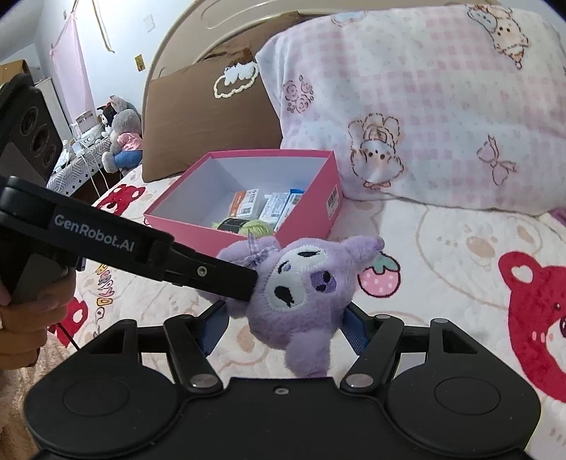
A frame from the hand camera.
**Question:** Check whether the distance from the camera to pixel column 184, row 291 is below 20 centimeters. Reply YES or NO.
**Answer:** NO

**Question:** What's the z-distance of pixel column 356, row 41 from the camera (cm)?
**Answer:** Around 35.7 centimeters.

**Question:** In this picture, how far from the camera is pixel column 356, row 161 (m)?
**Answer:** Looks like 0.421 meters.

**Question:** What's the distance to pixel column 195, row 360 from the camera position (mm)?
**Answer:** It's 65 millimeters away.

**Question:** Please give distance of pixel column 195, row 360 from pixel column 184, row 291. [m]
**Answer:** Estimated: 0.379 meters.

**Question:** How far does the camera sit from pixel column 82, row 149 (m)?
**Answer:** I'd estimate 1.075 meters.

